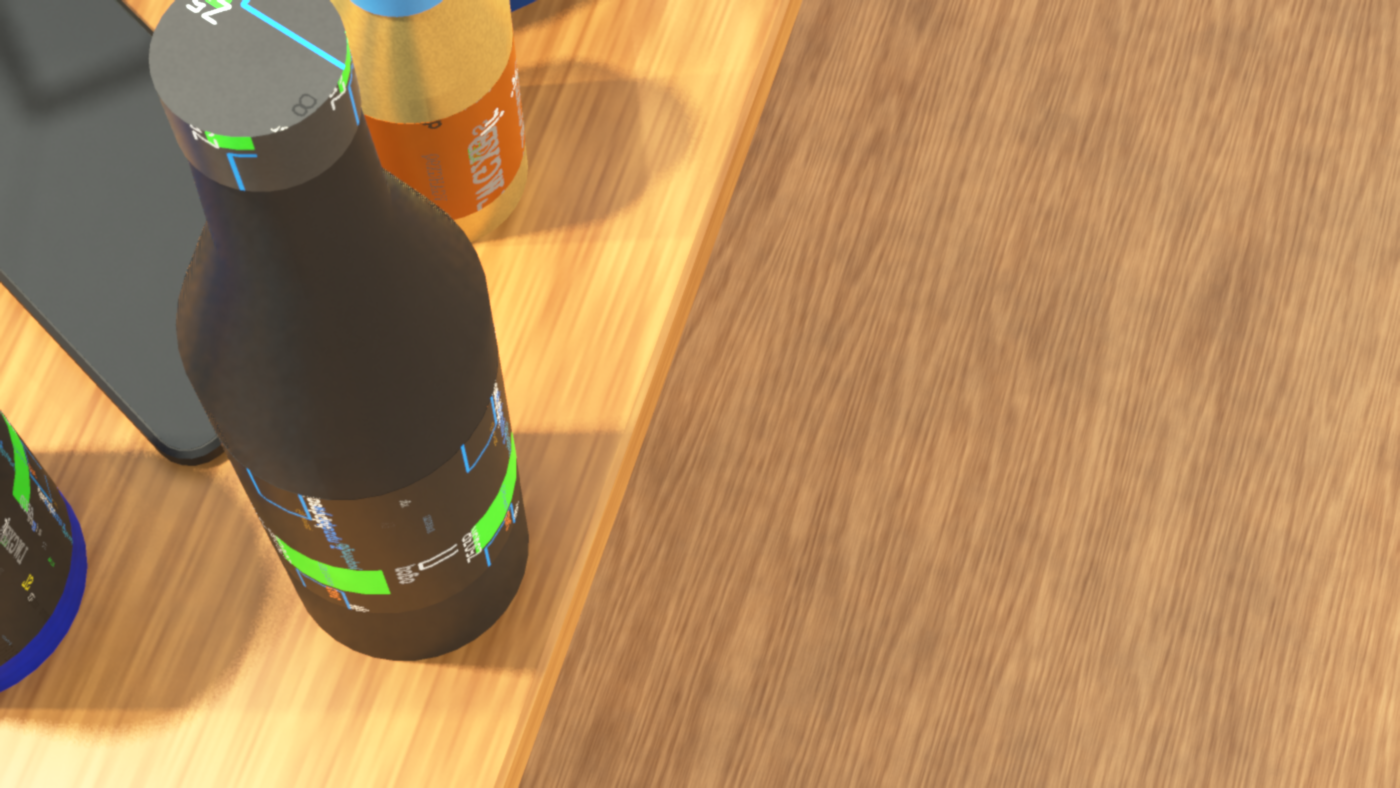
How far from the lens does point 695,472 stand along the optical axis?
1.37 m

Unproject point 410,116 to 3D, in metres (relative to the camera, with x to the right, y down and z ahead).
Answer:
(-0.069, -0.066, 0.507)

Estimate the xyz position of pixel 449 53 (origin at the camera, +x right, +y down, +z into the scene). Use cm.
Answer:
(-5.8, -7.9, 49.6)

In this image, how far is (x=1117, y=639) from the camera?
1.33 metres

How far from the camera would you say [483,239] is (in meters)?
0.57

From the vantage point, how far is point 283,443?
0.40m

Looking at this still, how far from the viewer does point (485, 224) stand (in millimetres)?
568

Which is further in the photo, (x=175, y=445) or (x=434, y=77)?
(x=175, y=445)

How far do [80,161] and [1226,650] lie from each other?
929 millimetres

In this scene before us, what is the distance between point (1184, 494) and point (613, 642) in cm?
37.6

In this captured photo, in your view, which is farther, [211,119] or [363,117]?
[363,117]

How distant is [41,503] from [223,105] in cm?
20.3

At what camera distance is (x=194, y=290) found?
390 mm

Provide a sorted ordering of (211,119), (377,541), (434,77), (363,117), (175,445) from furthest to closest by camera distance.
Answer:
(175,445), (434,77), (377,541), (363,117), (211,119)

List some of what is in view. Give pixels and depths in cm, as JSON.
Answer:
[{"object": "bottle", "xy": [339, 337], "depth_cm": 37.8}]

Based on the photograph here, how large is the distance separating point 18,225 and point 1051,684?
0.88 metres

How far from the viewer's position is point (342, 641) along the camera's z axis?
1.721 feet

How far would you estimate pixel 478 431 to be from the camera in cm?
43.0
